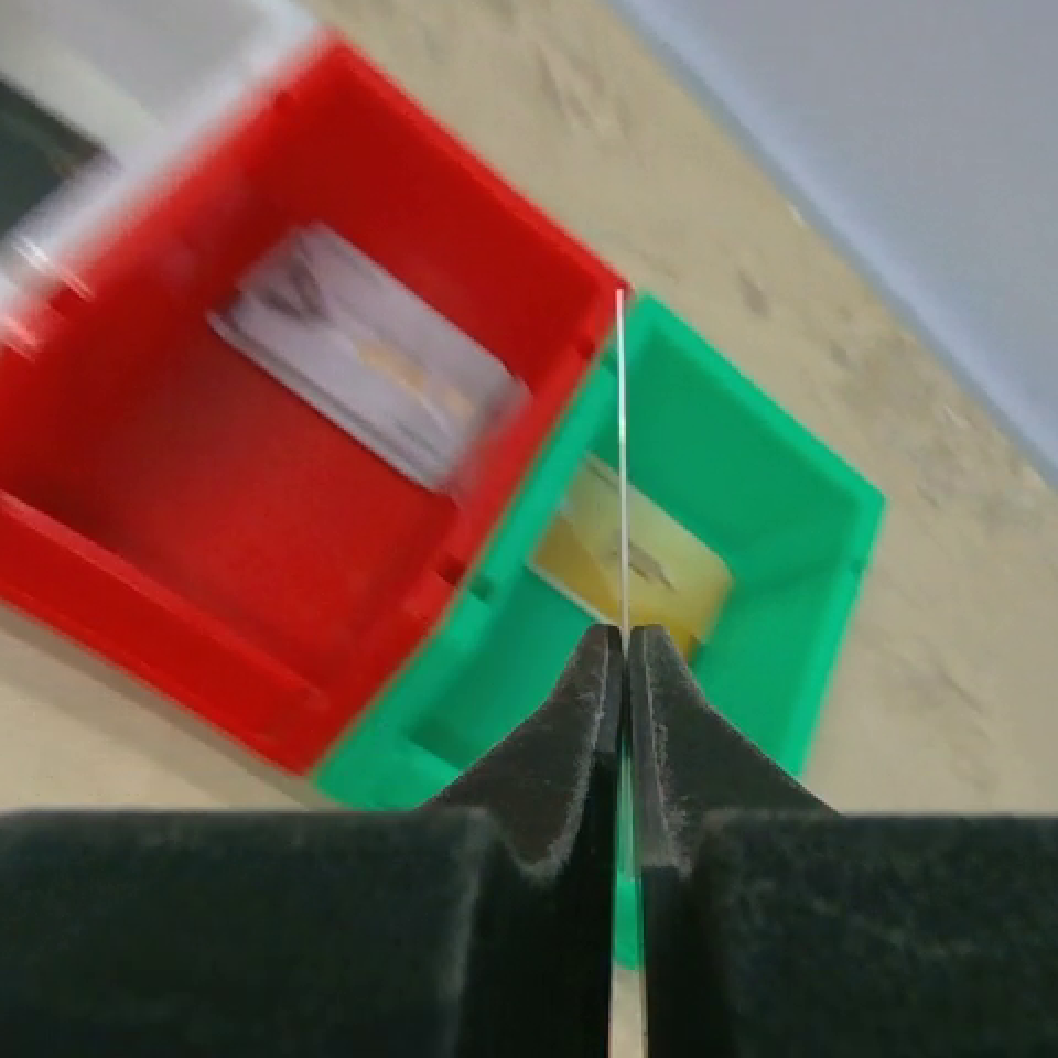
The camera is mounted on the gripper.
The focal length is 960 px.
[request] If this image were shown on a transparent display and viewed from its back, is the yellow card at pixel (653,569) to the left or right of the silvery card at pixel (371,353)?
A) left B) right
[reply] A
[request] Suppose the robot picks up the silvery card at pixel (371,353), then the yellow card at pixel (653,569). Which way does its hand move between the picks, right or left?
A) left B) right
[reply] B
